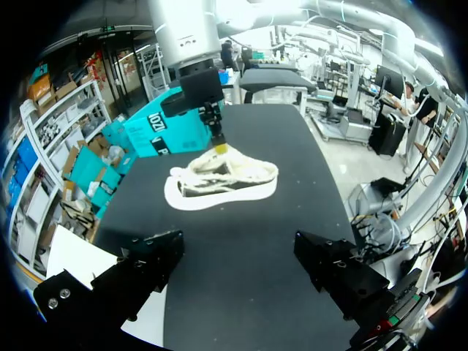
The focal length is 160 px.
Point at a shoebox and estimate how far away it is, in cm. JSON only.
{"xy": [155, 134], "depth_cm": 43.8}
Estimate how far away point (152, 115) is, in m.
0.388
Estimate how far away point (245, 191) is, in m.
0.329
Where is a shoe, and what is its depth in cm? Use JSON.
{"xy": [215, 179], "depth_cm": 29.0}
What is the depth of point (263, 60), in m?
2.949
